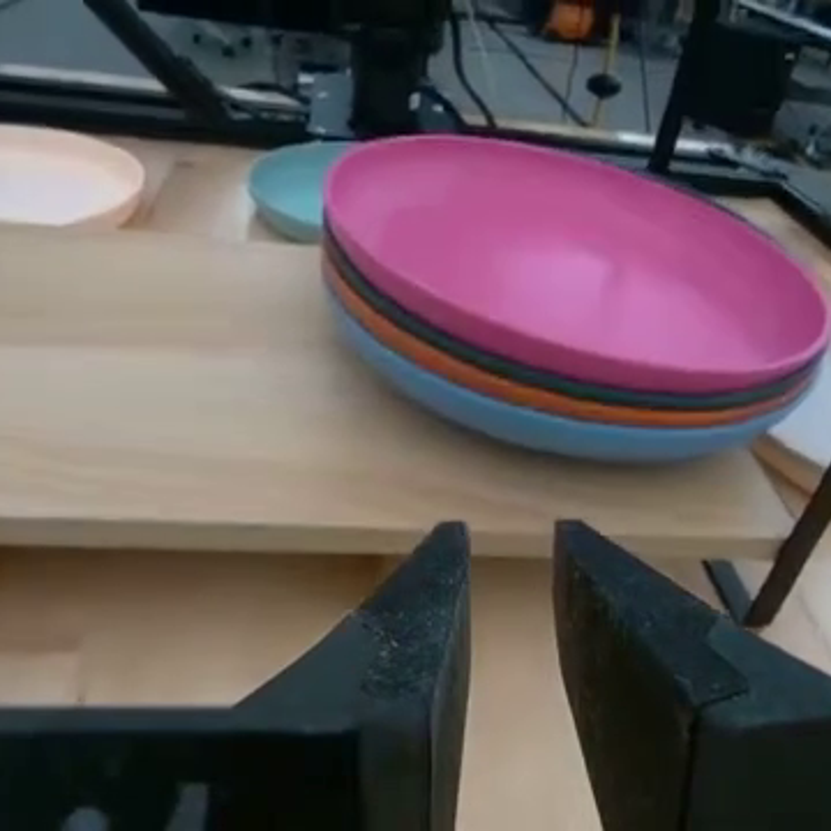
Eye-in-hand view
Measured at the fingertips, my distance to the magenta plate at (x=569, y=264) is 0.24 metres.
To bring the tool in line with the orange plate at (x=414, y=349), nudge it left.
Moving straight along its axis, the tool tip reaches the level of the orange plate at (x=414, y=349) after 0.13 metres.
